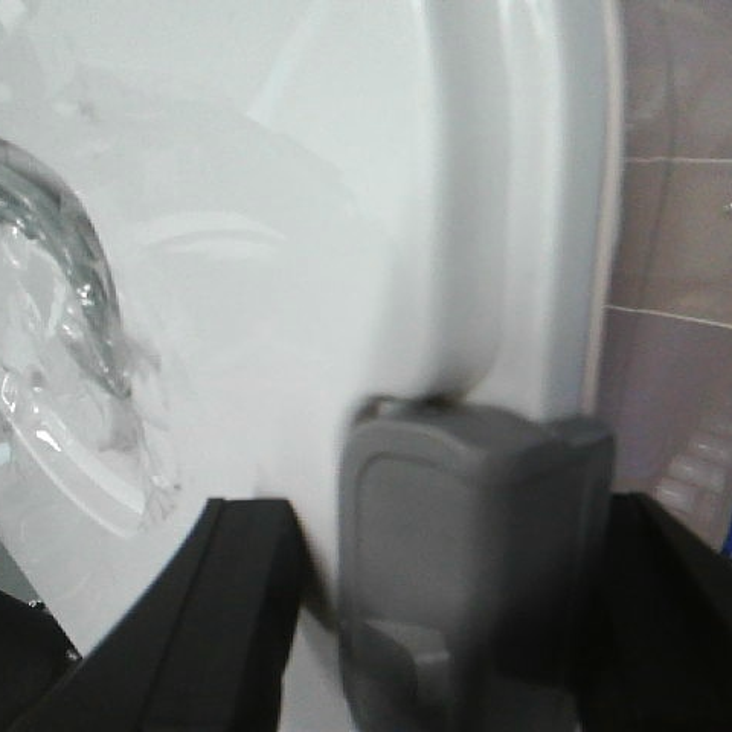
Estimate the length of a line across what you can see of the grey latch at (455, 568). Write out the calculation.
Physical size: about 3.0 cm
Opposite edges: (340, 568), (592, 568)
Size in pixels = 592 - 340 = 252 px
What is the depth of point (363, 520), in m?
0.089
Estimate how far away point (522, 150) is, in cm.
8.1
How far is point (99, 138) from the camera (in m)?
0.120
